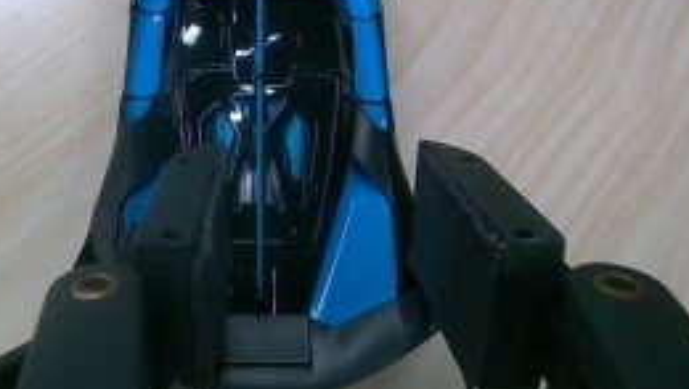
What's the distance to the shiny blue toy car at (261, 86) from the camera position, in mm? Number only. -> 108
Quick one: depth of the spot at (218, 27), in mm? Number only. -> 113
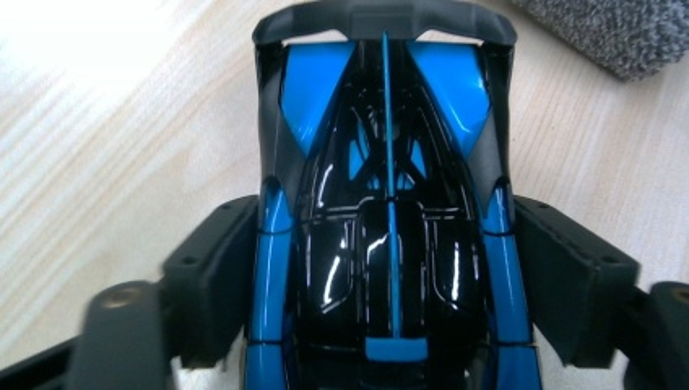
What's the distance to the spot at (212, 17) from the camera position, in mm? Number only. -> 138
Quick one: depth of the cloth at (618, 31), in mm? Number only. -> 114
